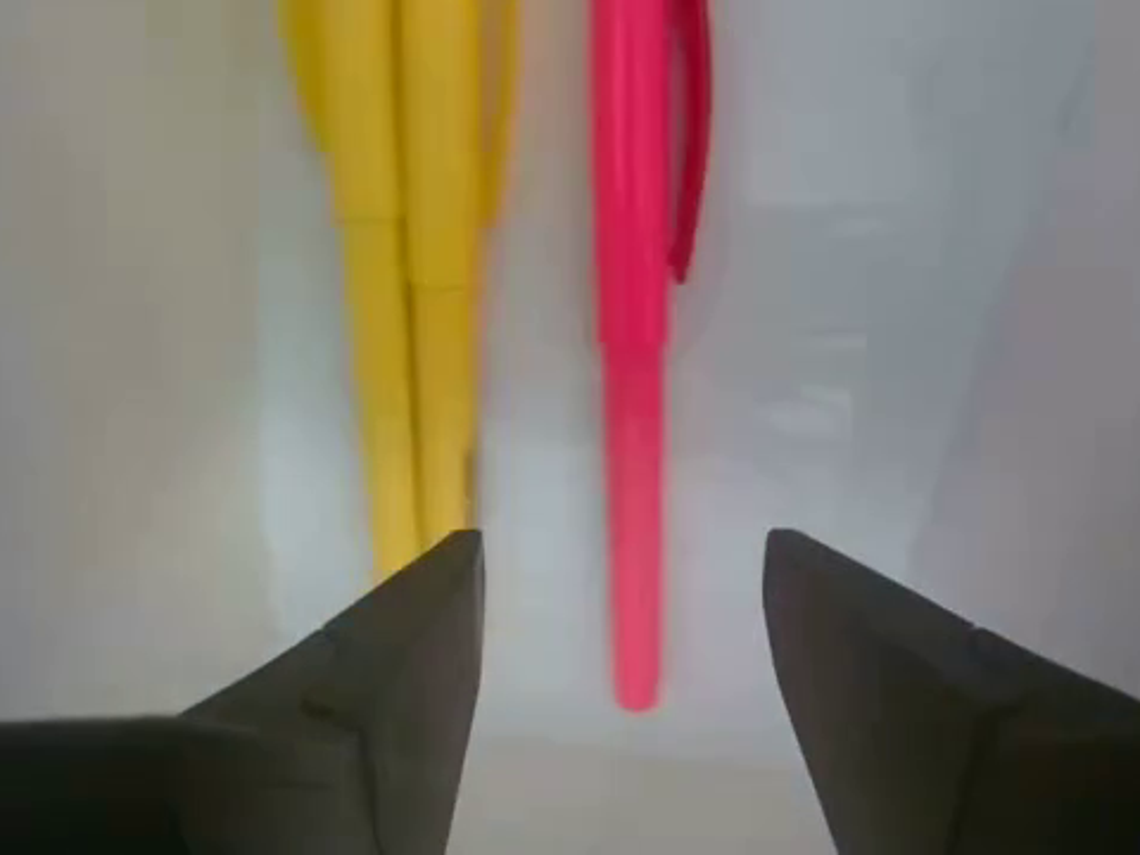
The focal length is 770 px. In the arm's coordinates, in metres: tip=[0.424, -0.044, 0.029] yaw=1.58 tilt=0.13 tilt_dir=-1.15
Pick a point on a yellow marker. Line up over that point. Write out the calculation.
Yellow marker: at (343, 74)
Spot straight below the gripper: (636, 470)
Gap right in the image ≈ -0.045 m
Gap up in the image ≈ 0.064 m
Image right, in the arm's axes = (cos(yaw), sin(yaw)) = (cos(1.58), sin(1.58)) = (-0.009, 1.000)
Image up, in the arm's axes = (-sin(yaw), cos(yaw)) = (-1.000, -0.009)
Move = gap right × image right + gap up × image up = -0.045 × (-0.009, 1.000) + 0.064 × (-1.000, -0.009) = (-0.064, -0.046) m
Goal = tip + move = (0.424, -0.044) + (-0.064, -0.046) = (0.360, -0.090) m
Length of the move = √((-0.064)² + (-0.046)²) = 0.079 m
Lined up to begin with (within 0.02 m)? 0.079 ≥ 0.02, so no
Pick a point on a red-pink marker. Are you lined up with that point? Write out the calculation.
Red-pink marker: at (640, 260)
Spot straight below the gripper: (636, 470)
Gap right in the image ≈ -0.001 m
Gap up in the image ≈ 0.037 m
Image right, in the arm's axes = (cos(yaw), sin(yaw)) = (cos(1.58), sin(1.58)) = (-0.009, 1.000)
Image up, in the arm's axes = (-sin(yaw), cos(yaw)) = (-1.000, -0.009)
Move = gap right × image right + gap up × image up = -0.001 × (-0.009, 1.000) + 0.037 × (-1.000, -0.009) = (-0.037, -0.001) m
Goal = tip + move = (0.424, -0.044) + (-0.037, -0.001) = (0.387, -0.045) m
Length of the move = √((-0.037)² + (-0.001)²) = 0.037 m
Lined up (within 0.02 m)? 0.037 ≥ 0.02, so no
